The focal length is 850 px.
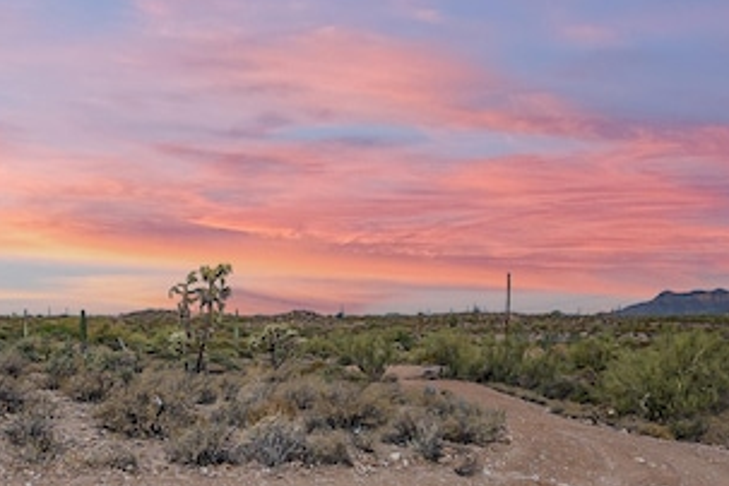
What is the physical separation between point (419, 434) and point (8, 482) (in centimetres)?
641

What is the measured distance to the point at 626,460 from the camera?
14.5 m

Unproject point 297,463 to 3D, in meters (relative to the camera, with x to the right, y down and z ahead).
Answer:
(-0.95, 3.11, 11.65)

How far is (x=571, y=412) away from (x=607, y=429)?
3.28 m

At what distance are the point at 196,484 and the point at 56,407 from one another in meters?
6.39

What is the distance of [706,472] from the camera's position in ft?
45.3

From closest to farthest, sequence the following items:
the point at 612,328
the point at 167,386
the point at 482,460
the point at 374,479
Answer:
the point at 374,479 → the point at 482,460 → the point at 167,386 → the point at 612,328

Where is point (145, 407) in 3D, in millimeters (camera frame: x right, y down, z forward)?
(-3596, 2719, 13594)

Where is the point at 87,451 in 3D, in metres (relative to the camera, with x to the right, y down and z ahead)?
(-3.85, 2.90, 11.44)

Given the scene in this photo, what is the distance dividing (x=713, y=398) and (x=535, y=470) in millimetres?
11023

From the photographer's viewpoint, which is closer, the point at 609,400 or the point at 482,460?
the point at 482,460

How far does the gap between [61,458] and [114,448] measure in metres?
0.91

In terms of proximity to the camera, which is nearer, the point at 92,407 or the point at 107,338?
the point at 92,407

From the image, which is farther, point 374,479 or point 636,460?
point 636,460

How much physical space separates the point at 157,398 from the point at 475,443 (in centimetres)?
563

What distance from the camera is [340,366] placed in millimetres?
31260

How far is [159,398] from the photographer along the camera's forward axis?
14.7 metres

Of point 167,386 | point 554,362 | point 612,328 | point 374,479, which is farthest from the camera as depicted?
point 612,328

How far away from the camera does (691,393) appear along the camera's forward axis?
862 inches

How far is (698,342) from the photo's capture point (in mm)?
24166

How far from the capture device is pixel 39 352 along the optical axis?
92.7 ft

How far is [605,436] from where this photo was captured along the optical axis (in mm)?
17481

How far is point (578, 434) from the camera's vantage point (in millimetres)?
17360
